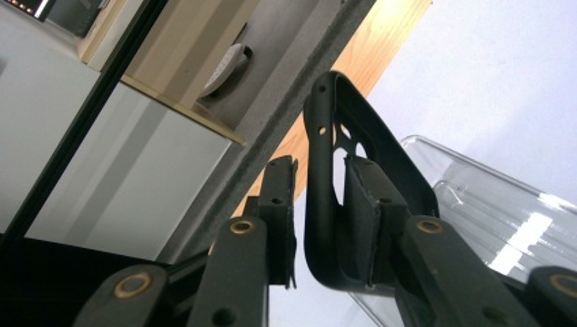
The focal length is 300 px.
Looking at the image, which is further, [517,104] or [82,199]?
[82,199]

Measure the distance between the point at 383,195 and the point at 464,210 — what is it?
17.4cm

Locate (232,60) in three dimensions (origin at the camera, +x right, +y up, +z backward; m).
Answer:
(-0.327, 0.586, -1.683)

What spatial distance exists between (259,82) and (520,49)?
1.461 meters

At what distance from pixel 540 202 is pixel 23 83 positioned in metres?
1.253

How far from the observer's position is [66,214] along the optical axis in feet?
3.768

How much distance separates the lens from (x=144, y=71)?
1111 millimetres

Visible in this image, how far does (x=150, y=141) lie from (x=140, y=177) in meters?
0.170

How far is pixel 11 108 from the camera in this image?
0.919 meters

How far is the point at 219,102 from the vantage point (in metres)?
1.793

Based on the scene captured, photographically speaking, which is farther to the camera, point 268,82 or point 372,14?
point 268,82

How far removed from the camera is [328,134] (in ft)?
0.378

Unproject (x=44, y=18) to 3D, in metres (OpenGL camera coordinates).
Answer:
(-0.981, 0.579, -1.173)

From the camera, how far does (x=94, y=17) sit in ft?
3.593

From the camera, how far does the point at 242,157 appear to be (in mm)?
1454

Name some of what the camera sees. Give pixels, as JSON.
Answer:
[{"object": "clear plastic tray", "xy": [490, 205]}]

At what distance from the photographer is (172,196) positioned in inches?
54.31
